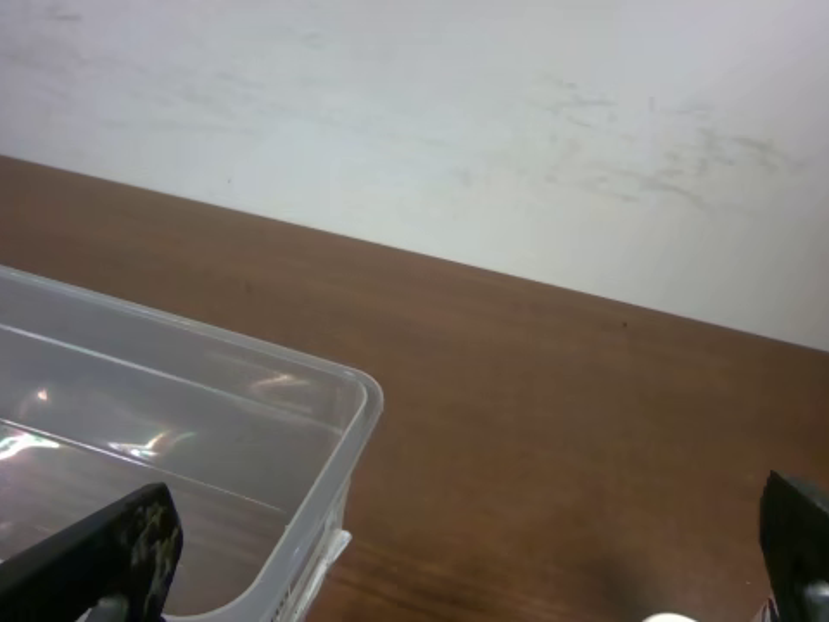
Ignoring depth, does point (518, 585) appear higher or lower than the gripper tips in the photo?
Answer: lower
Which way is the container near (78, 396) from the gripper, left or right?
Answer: left
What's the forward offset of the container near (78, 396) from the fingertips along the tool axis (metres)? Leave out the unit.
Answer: 0.18
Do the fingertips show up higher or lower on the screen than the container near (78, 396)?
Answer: lower
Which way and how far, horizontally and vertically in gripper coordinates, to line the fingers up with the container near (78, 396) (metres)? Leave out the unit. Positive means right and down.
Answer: -0.20, 0.09
